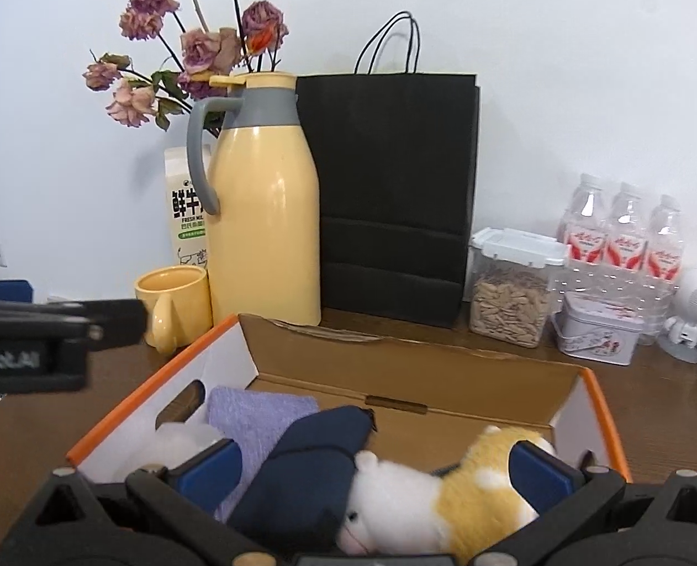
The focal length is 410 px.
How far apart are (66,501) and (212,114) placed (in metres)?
0.599

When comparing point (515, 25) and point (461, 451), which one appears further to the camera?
point (515, 25)

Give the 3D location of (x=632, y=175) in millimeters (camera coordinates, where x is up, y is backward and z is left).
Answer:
(175, -483, -405)

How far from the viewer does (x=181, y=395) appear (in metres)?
0.303

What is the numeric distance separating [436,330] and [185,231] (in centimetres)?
38.1

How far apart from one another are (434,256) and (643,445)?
33.5 centimetres

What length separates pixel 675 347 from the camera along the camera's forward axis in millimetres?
474

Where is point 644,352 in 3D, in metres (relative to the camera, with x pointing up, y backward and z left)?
(-0.085, -0.479, -0.430)

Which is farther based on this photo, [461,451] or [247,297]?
[247,297]

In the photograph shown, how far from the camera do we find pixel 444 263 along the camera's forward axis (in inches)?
20.29

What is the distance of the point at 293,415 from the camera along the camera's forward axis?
13.29 inches

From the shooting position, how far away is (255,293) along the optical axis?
0.460 metres

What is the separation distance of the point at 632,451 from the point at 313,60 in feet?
2.247

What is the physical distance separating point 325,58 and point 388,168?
0.250 meters

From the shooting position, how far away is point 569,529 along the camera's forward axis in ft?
0.184

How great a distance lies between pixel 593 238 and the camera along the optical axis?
0.493 m

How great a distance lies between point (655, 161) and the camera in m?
0.461

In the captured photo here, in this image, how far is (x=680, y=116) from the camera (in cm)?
42.2

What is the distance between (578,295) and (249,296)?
16.70 inches

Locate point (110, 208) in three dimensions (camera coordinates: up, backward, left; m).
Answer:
(0.199, -0.865, 0.571)

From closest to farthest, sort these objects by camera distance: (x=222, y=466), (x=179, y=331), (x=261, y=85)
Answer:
(x=222, y=466) < (x=261, y=85) < (x=179, y=331)

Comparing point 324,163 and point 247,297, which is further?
point 324,163

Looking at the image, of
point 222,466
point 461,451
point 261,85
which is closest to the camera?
point 222,466
